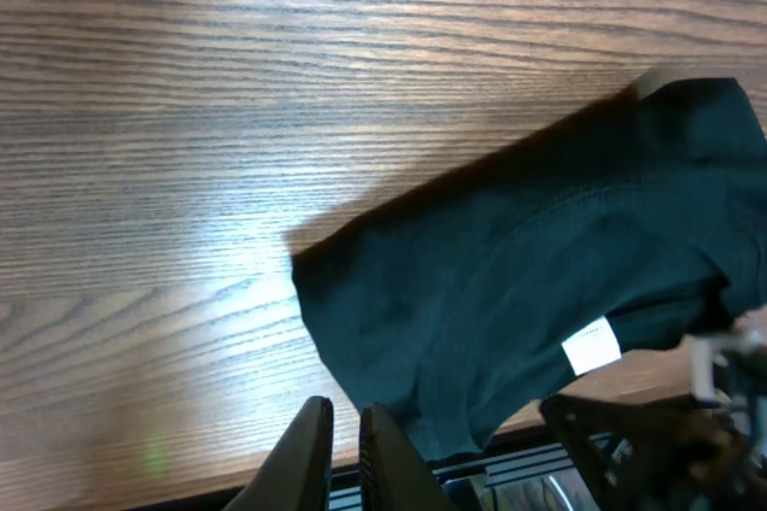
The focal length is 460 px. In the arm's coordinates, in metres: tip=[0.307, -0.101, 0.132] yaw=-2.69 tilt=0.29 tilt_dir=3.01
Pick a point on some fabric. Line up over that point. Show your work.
Fabric: pixel (627, 220)
Spot straight below the gripper: (272, 152)
Offset right in the image ≈ 0.153 m
Offset up in the image ≈ -0.023 m
Image right, in the arm's axes = (cos(yaw), sin(yaw)) = (cos(-2.69), sin(-2.69)) = (-0.900, -0.436)
Image up, in the arm's axes = (-sin(yaw), cos(yaw)) = (0.436, -0.900)
Move = offset right * image right + offset up * image up = 0.153 * (-0.900, -0.436) + (-0.023) * (0.436, -0.900) = (-0.148, -0.046) m
New position = tip + move = (0.307, -0.101) + (-0.148, -0.046) = (0.159, -0.147) m
Length of the move = sqrt((-0.148)^2 + (-0.046)^2) = 0.155 m
Already lined up (within 0.02 m)? 0.155 >= 0.02, so no
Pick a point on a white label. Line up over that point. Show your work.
White label: pixel (593, 347)
Spot straight below the gripper: (272, 152)
Offset right in the image ≈ 0.153 m
Offset up in the image ≈ -0.093 m
Image right, in the arm's axes = (cos(yaw), sin(yaw)) = (cos(-2.69), sin(-2.69)) = (-0.900, -0.436)
Image up, in the arm's axes = (-sin(yaw), cos(yaw)) = (0.436, -0.900)
Move = offset right * image right + offset up * image up = 0.153 * (-0.900, -0.436) + (-0.093) * (0.436, -0.900) = (-0.178, 0.017) m
New position = tip + move = (0.307, -0.101) + (-0.178, 0.017) = (0.129, -0.084) m
Length of the move = sqrt((-0.178)^2 + 0.017^2) = 0.179 m
Already lined up (within 0.02 m)? 0.179 >= 0.02, so no
